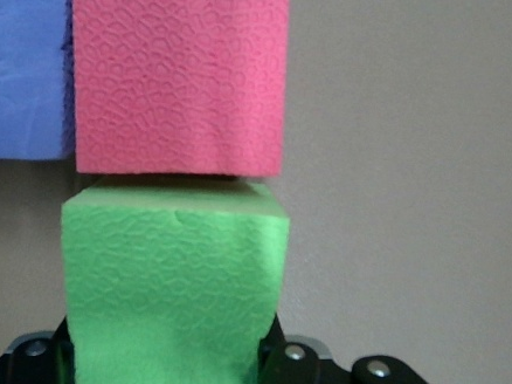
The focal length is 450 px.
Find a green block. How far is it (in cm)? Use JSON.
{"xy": [173, 261], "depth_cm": 11.9}
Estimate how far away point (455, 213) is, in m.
0.202
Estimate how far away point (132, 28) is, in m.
0.124
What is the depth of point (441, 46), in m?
0.190
